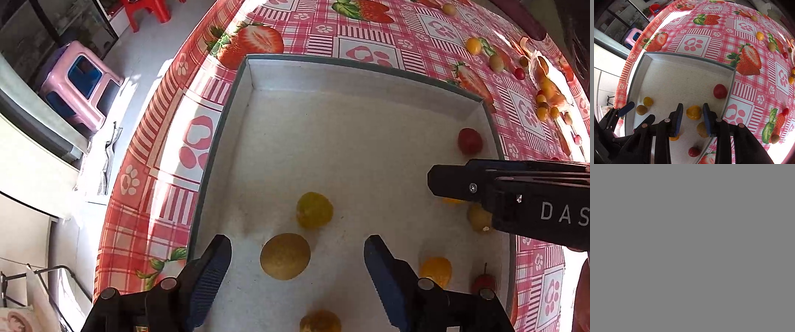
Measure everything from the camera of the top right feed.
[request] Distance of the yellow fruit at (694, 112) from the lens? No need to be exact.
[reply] 11 centimeters
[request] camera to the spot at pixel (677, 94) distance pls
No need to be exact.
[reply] 15 centimeters
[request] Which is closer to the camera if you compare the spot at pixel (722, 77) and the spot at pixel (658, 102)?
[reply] the spot at pixel (722, 77)
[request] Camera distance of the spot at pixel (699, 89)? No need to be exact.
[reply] 14 centimeters
